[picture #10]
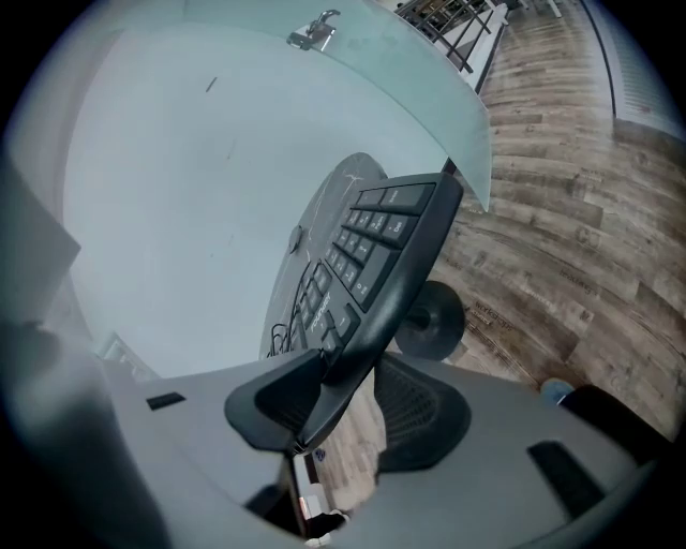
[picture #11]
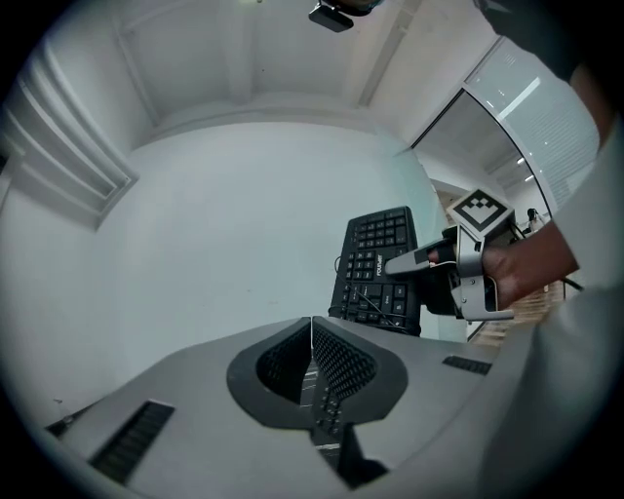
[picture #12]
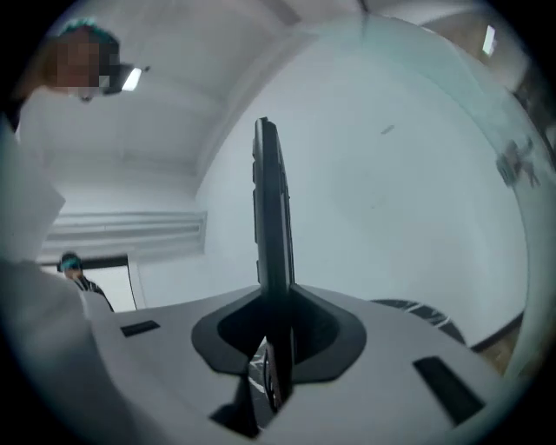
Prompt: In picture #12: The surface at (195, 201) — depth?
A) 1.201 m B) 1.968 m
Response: B)

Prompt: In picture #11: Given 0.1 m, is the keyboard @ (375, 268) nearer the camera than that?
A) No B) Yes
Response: A)

